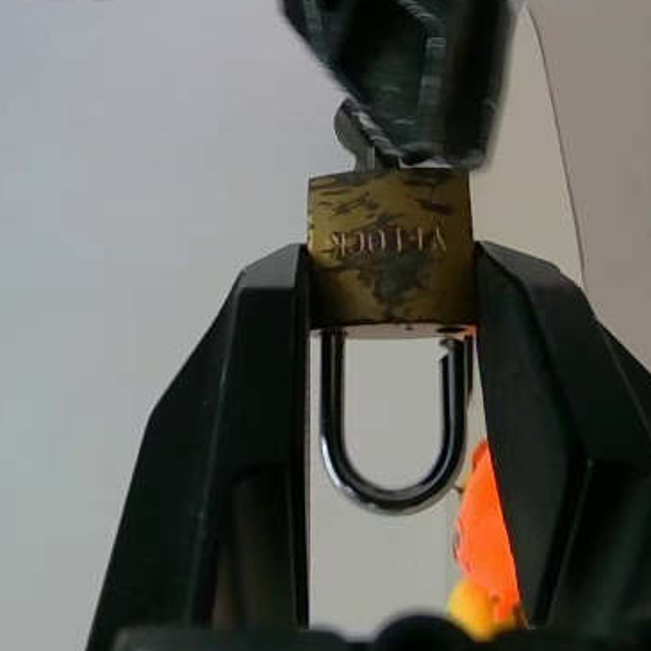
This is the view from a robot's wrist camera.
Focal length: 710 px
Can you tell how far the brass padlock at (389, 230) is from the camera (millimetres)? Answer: about 97 millimetres
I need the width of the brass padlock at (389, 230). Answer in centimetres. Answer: about 2.3 centimetres
